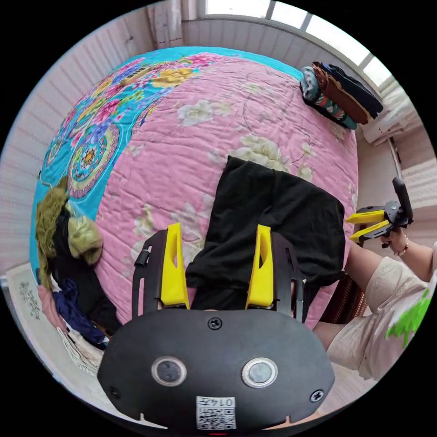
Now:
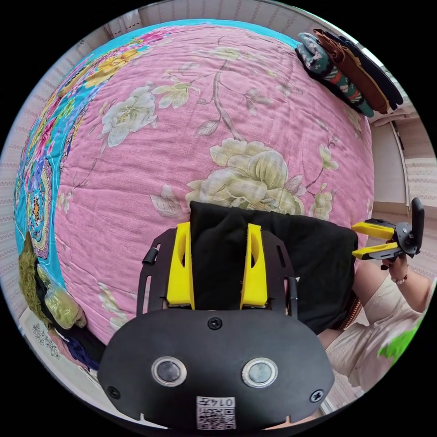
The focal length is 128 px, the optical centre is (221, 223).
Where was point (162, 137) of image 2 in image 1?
[216, 127]
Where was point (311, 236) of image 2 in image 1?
[295, 184]
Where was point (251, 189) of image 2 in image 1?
[259, 158]
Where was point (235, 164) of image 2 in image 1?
[252, 145]
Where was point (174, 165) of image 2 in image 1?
[221, 141]
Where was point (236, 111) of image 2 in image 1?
[254, 122]
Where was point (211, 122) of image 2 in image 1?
[241, 125]
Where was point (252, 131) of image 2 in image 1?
[261, 132]
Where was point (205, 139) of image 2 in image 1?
[238, 133]
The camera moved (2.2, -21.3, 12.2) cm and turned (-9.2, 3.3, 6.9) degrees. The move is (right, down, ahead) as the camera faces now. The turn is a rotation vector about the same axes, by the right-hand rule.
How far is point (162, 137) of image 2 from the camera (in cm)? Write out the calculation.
Same point in image 1: (216, 127)
Lens distortion: too large to triangulate
Depth by eye ≈ 16.9 cm
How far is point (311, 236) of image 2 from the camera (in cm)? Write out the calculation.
Same point in image 1: (295, 184)
Lens distortion: too large to triangulate
Depth by eye ≈ 19.1 cm
